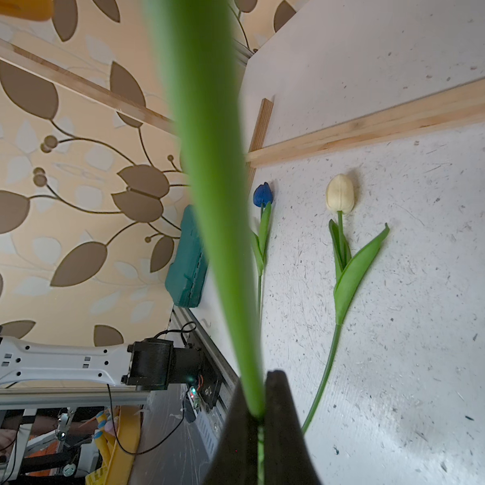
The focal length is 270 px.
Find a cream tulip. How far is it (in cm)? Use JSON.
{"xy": [340, 199], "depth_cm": 31.5}
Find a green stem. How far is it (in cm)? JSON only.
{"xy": [338, 327], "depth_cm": 30.8}
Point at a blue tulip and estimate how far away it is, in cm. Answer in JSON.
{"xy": [262, 194], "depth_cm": 48.6}
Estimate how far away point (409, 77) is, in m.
0.304
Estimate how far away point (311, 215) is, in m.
0.394
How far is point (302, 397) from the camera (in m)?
0.336
